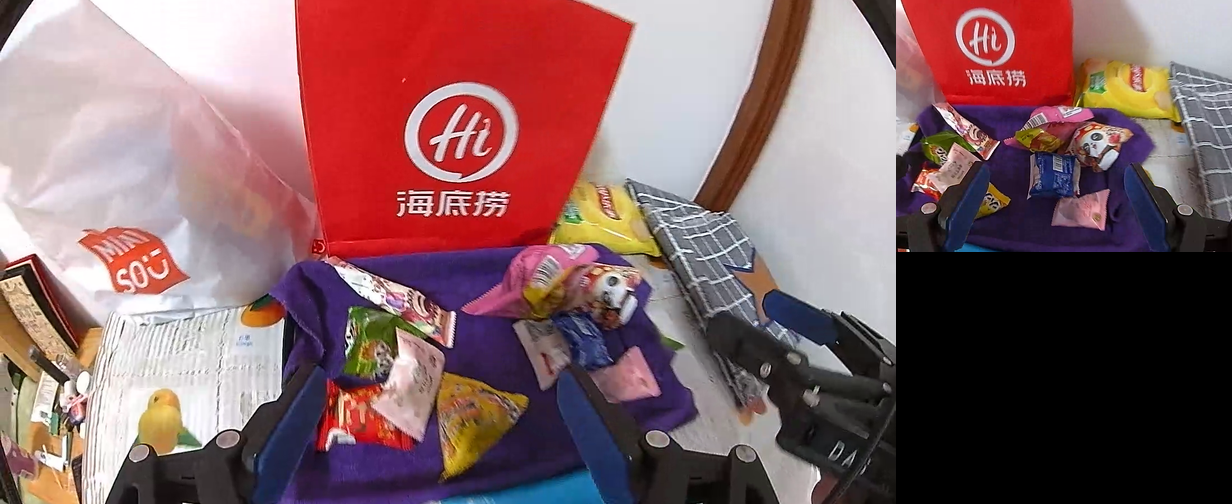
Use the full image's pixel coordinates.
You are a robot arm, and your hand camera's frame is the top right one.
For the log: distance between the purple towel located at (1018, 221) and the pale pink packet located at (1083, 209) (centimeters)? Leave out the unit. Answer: 8.4
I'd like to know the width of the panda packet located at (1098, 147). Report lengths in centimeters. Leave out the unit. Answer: 6.3
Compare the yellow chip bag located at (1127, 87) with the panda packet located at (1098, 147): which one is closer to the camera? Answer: panda packet
